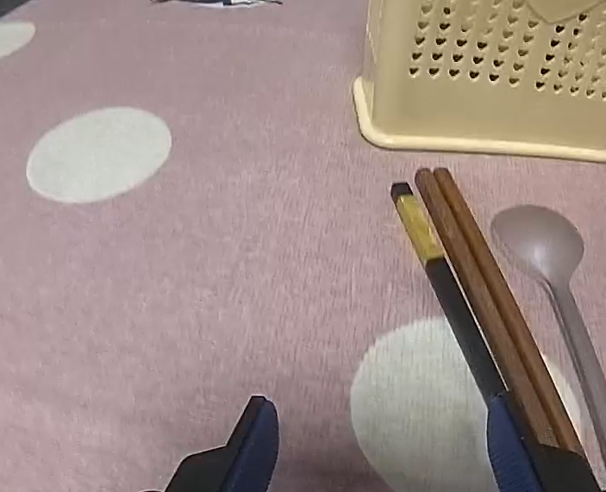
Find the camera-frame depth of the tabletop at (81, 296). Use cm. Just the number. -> 17.1
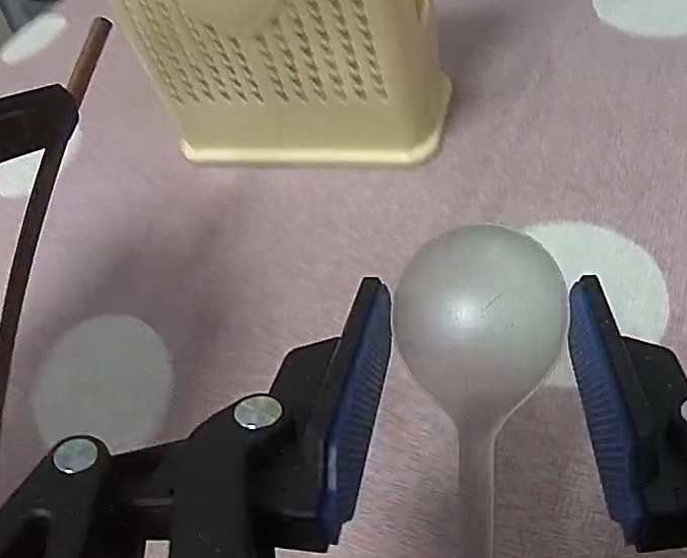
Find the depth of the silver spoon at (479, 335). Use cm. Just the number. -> 12.4
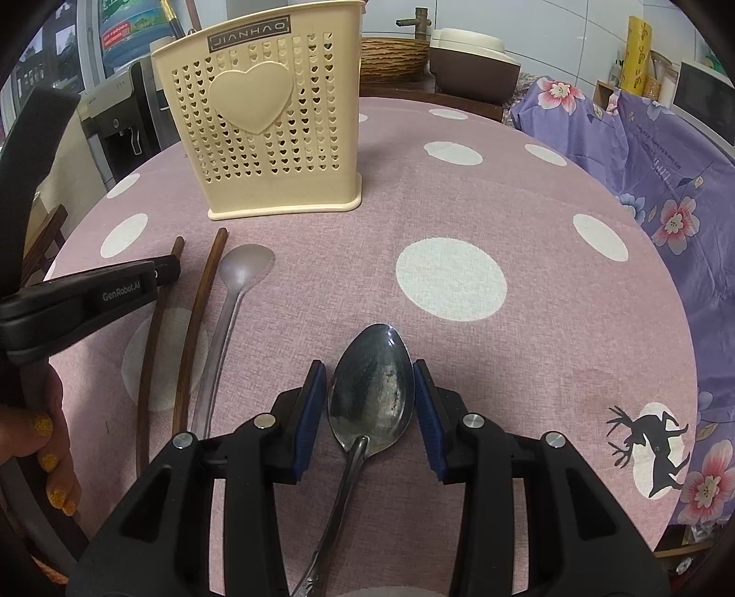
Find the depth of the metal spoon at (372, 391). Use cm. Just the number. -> 10.5
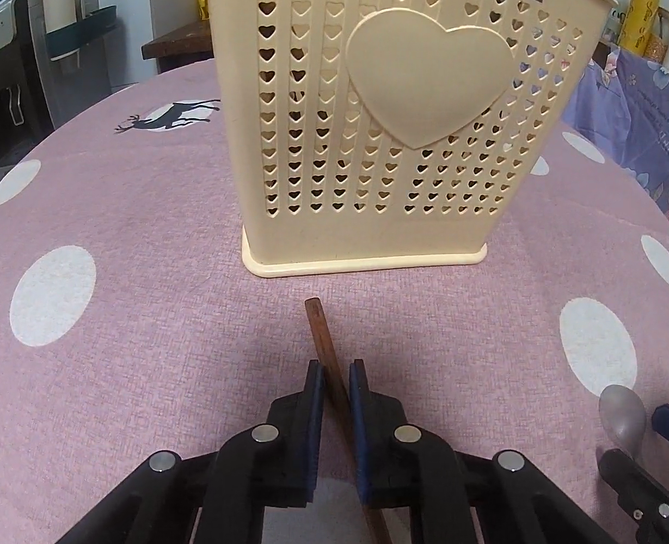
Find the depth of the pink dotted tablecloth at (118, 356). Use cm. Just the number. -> 12.4
